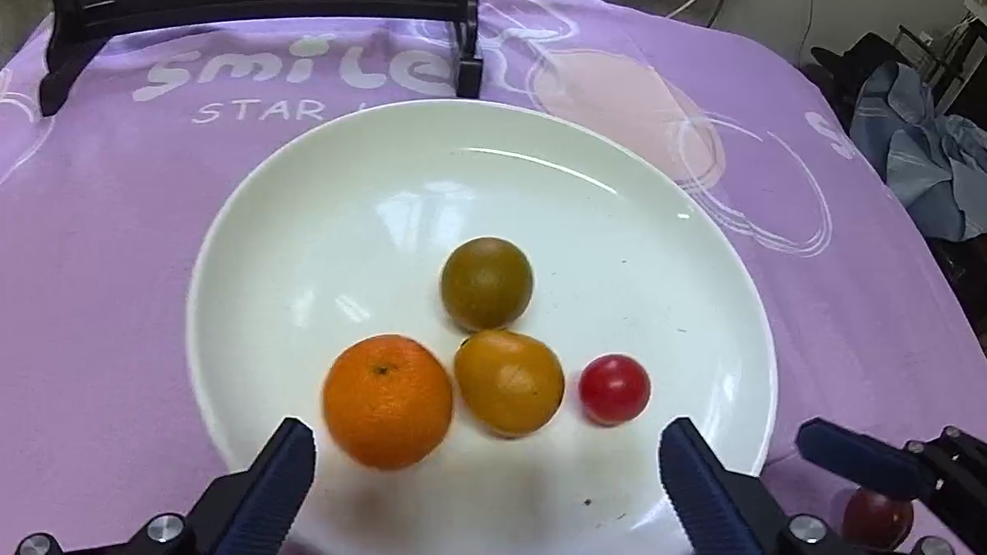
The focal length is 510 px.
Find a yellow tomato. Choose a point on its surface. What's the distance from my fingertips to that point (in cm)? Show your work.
Where the fingertips would meet: pixel (484, 425), depth ≈ 13.1 cm
Yellow tomato: pixel (508, 382), depth ≈ 17.2 cm
Forward = object depth − fingertip depth = 17.2 − 13.1 = 4.1 cm
Right of the fingertips ≈ 0.8 cm
Down from the fingertips ≈ -0.4 cm
Total distance = √(forward² + right² + down²) = √(4.1² + 0.8² + (-0.4)²) = 4.2 cm
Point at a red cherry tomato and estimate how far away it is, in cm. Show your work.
Location: (615, 388)
Opposite edges: (603, 355), (625, 422)
Span in pixels = √((625 − 603)² + (422 − 355)²) = 71 px
Real span ≈ 2.8 cm
Distance = focal length × real span ÷ span in pixels = 510 × 2.8 ÷ 71 = 20.1 cm
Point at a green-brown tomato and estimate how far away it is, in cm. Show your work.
Location: (486, 281)
Opposite edges: (439, 290), (533, 276)
Span in pixels = √((533 − 439)² + (290 − 276)²) = 95 px
Real span ≈ 3.8 cm
Distance = focal length × real span ÷ span in pixels = 510 × 3.8 ÷ 95 = 20.4 cm
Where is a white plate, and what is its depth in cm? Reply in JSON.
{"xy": [576, 214], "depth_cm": 27.4}
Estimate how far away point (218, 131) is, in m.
0.266
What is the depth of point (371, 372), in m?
0.157
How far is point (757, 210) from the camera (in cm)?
31.7
